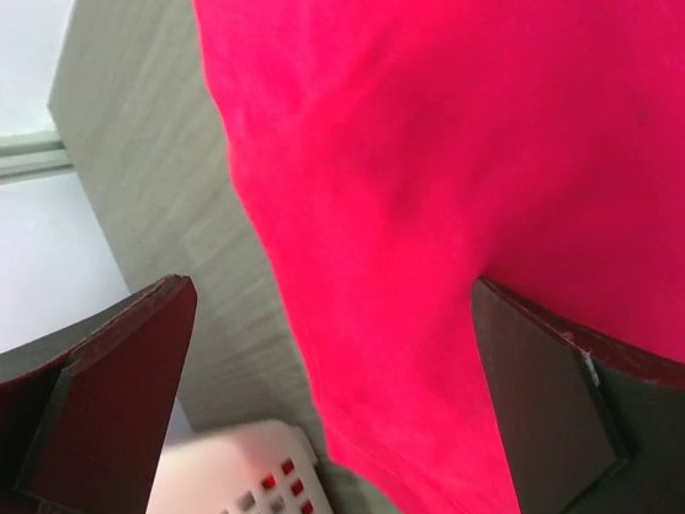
is the robot's hand on the left or right of the red cloth at [456, 106] in this shot?
Answer: left
Relative to the white basket at [250, 471], how far left/right, up/down and forward/back is the red cloth at [456, 106], using the camera's directions? (Unit: cm)
Answer: 7.4 centimeters to the right, then 14.3 centimeters up, then 7.2 centimeters back
